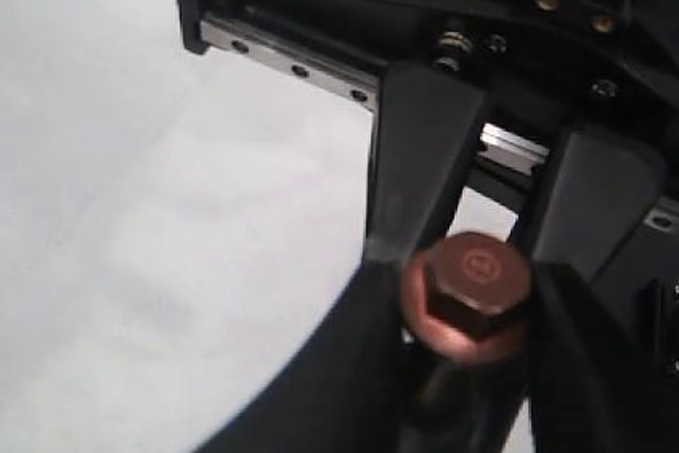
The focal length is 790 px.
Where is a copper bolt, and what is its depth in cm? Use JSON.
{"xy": [466, 285], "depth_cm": 10.3}
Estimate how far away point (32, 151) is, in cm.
40.6
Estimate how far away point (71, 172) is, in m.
0.41
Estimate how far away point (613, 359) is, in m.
0.09
